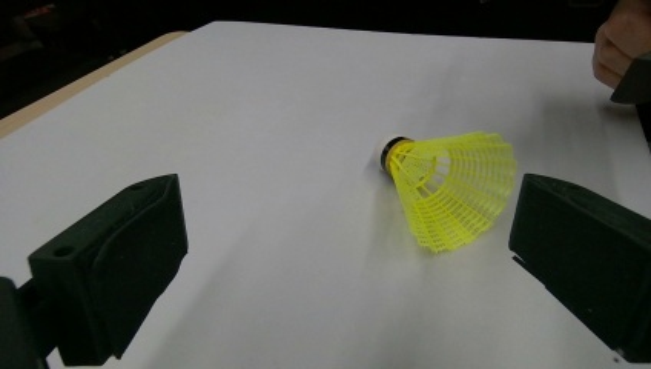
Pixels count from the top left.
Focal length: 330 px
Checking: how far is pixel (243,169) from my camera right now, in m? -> 0.243 meters
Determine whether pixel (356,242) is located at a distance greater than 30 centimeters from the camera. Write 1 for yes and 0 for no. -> 0
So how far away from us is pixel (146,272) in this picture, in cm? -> 7.5 centimeters
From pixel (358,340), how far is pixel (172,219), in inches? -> 4.2 inches
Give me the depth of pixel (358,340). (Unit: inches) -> 6.0 inches
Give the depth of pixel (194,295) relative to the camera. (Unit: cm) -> 17.3 centimeters
